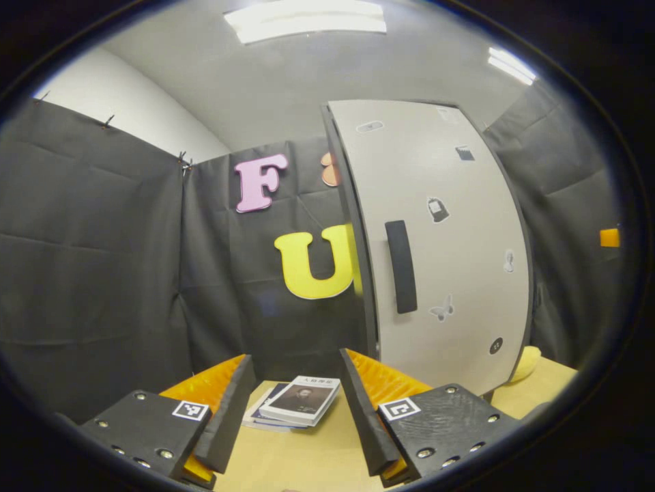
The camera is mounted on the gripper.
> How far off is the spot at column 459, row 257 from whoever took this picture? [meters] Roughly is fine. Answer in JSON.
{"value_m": 0.36}
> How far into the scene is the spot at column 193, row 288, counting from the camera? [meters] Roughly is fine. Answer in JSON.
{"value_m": 0.91}
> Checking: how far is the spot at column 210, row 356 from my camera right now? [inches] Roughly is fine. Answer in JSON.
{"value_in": 33}
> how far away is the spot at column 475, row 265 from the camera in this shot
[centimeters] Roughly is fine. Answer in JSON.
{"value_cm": 35}
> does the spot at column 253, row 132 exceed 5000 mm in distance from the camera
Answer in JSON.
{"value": false}
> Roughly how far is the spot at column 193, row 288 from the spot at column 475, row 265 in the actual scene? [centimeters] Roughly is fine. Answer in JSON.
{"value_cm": 112}
